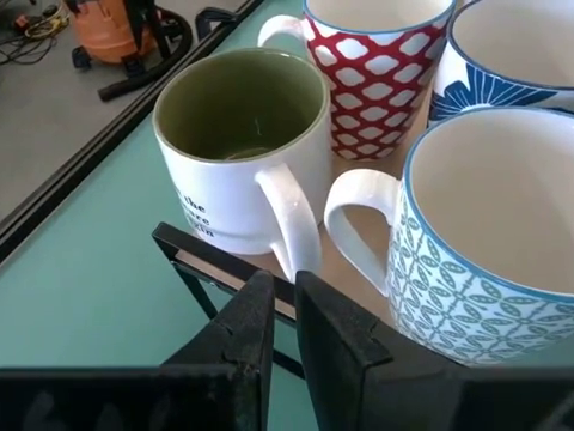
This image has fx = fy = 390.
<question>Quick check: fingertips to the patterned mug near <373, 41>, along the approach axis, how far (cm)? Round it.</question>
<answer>It's 12 cm.</answer>
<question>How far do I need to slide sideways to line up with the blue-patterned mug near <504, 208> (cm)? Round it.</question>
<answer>Probably 10 cm right.</answer>
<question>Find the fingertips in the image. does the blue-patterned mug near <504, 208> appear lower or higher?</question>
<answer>In the image, the blue-patterned mug near <504, 208> appears higher than the fingertips.</answer>
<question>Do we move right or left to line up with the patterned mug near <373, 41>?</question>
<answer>Right!</answer>
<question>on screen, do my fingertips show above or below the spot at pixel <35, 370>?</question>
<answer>The fingertips appear above the spot at pixel <35, 370> in the picture.</answer>
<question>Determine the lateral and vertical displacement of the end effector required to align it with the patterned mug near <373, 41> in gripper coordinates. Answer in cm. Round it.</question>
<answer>Move 5 cm right and 7 cm up.</answer>
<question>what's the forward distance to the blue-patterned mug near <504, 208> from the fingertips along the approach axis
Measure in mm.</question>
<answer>I'd say 61 mm.</answer>
